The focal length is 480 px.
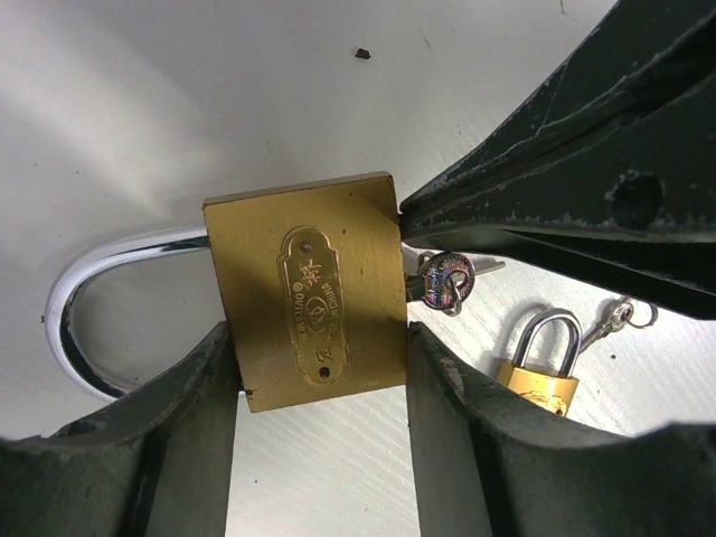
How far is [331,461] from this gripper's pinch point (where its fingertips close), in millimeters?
59

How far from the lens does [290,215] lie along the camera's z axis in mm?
123

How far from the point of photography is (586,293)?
21.2 cm

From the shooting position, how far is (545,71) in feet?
0.591

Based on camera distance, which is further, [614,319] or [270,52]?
[614,319]

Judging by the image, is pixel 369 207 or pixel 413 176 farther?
pixel 413 176

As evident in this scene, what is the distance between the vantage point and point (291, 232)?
124mm

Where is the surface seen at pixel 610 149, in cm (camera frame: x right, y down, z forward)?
(3.8, -1.8, 7.5)

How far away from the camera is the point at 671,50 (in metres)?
0.067

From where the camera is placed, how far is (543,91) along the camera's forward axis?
9.2 cm

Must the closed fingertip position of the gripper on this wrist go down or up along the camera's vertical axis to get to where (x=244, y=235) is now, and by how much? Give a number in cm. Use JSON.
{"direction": "up", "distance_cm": 2.8}

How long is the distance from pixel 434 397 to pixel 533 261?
5.1 centimetres

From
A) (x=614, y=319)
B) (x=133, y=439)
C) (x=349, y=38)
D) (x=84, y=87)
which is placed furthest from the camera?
(x=614, y=319)

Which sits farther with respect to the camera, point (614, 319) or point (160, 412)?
point (614, 319)

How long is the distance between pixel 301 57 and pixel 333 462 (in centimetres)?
13.9

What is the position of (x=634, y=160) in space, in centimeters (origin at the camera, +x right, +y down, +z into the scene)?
(3.9, -1.5, 7.1)

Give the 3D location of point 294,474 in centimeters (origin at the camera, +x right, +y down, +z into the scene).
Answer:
(-2.3, 7.4, 17.2)

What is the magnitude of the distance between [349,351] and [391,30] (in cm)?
10.1

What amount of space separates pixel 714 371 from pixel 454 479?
245mm

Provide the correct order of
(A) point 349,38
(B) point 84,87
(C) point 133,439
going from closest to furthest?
(C) point 133,439
(B) point 84,87
(A) point 349,38

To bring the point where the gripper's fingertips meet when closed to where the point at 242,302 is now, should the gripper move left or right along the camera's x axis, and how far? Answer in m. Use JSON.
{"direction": "left", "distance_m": 0.020}

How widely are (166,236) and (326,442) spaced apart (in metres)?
0.093

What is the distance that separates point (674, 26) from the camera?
67 millimetres

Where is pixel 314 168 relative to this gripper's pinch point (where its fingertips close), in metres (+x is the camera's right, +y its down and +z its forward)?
(-0.003, -0.051, 0.004)

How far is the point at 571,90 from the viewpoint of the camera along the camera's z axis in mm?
86

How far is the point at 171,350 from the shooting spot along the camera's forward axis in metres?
0.146

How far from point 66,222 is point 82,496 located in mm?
102
